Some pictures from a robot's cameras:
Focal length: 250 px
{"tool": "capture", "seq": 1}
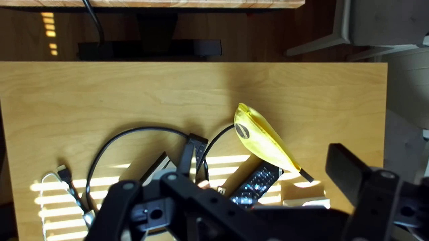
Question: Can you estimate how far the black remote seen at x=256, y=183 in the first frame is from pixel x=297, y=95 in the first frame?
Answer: ~9.4 inches

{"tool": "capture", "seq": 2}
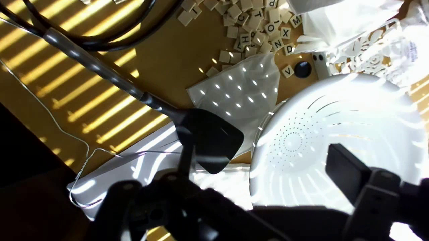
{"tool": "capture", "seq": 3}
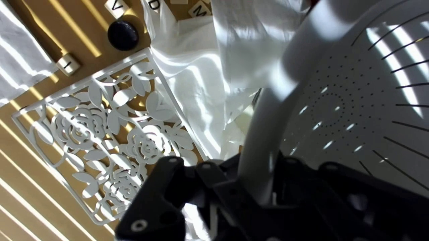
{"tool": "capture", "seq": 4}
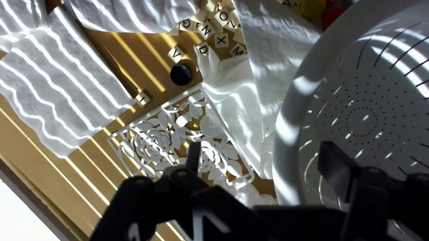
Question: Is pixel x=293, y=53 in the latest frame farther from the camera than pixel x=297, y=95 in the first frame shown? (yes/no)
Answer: No

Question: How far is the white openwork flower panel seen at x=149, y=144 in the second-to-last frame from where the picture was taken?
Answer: ~11.0 inches

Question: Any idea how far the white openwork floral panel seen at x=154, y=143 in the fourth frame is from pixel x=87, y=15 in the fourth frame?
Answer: ~8.0 inches

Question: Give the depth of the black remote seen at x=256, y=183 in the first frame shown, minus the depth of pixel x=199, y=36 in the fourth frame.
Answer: 9.4 inches

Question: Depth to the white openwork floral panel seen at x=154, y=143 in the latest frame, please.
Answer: ~13.6 inches

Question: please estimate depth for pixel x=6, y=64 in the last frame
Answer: ~14.3 inches

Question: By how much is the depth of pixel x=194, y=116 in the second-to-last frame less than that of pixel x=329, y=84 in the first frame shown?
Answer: 14.3 inches

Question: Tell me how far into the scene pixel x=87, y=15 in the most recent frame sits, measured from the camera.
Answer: ~13.5 inches

